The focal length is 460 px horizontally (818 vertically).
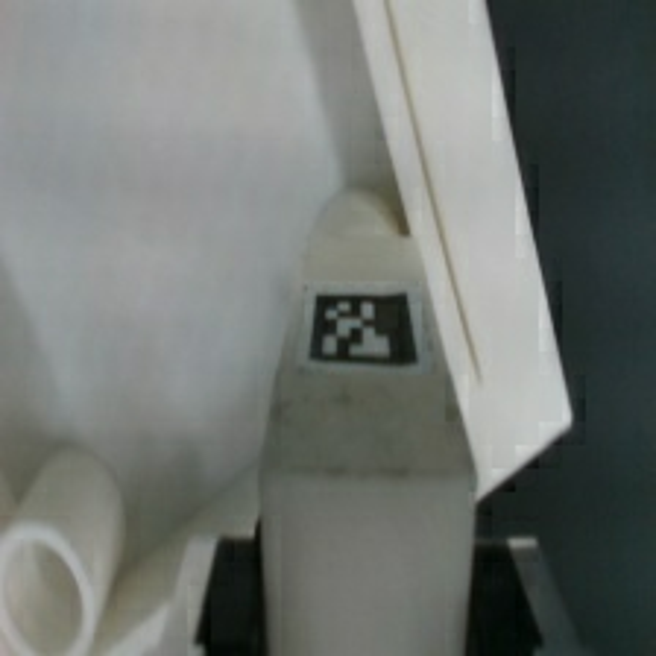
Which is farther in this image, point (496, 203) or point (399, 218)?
point (399, 218)

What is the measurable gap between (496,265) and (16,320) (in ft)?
0.51

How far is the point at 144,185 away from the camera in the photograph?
147 millimetres

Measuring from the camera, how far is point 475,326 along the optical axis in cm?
12.7

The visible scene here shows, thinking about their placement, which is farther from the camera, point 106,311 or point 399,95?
point 106,311

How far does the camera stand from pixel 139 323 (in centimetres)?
15.7

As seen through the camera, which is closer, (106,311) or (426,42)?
(426,42)

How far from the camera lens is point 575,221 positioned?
5.93 inches

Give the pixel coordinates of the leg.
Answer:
(364,440)

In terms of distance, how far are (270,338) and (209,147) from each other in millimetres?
40

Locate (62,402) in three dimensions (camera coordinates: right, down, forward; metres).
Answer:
(-0.094, 0.016, 0.162)

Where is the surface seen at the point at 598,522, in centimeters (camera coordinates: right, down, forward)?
(10.0, 4.2, 17.4)

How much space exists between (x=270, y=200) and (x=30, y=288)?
0.08m

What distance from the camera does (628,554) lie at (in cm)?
17.7

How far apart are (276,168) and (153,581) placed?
92 mm

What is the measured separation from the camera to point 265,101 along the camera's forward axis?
14.2 centimetres

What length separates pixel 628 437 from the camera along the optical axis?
16.7cm

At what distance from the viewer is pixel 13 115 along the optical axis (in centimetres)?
14.3
